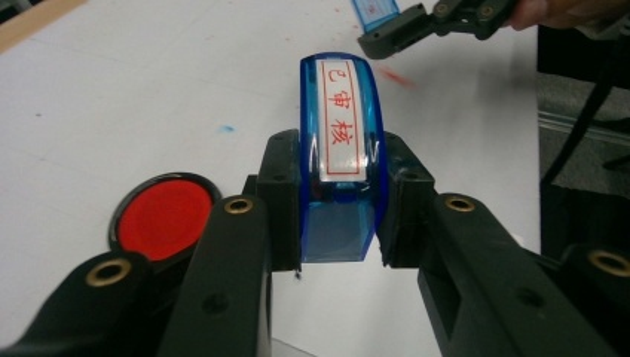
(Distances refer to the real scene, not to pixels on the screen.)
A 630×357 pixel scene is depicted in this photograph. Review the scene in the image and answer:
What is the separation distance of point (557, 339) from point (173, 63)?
339 millimetres

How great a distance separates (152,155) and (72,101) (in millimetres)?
108

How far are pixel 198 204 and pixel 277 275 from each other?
6.6 cm

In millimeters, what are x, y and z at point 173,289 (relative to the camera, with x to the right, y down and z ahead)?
(-30, 23, 68)

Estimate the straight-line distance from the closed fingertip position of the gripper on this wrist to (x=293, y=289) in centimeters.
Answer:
10.0

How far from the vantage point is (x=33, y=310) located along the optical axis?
176mm

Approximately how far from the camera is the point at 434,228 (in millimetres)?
77

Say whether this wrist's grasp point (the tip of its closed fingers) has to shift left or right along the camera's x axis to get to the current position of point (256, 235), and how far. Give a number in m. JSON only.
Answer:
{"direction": "left", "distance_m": 0.017}

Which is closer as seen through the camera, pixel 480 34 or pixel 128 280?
pixel 128 280

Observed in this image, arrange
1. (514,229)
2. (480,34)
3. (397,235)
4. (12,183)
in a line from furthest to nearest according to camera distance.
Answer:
(12,183)
(514,229)
(480,34)
(397,235)

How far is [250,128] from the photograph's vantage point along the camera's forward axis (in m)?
0.254

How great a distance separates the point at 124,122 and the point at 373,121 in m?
0.242

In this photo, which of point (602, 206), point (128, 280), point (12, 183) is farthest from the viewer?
point (602, 206)

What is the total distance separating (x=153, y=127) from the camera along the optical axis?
258 mm

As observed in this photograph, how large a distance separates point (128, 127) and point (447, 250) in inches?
10.50

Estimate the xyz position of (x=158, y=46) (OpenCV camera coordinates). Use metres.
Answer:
(-0.158, -0.133, 0.323)

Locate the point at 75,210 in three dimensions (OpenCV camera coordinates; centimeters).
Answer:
(-16.0, 2.1, 21.3)

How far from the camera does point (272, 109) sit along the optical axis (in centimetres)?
26.6

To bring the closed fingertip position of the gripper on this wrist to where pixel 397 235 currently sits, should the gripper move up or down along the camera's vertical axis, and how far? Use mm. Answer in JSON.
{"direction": "down", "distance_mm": 20}

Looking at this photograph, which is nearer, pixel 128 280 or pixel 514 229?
pixel 128 280

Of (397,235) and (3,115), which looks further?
(3,115)

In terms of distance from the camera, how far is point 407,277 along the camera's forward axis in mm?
183

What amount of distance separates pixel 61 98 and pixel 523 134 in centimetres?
38.5

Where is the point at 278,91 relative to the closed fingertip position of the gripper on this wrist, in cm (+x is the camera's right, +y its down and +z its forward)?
(-3.6, -7.1, 17.2)

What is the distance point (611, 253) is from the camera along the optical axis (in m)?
0.063

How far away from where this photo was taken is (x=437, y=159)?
232 millimetres

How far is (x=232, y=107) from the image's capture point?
26.8cm
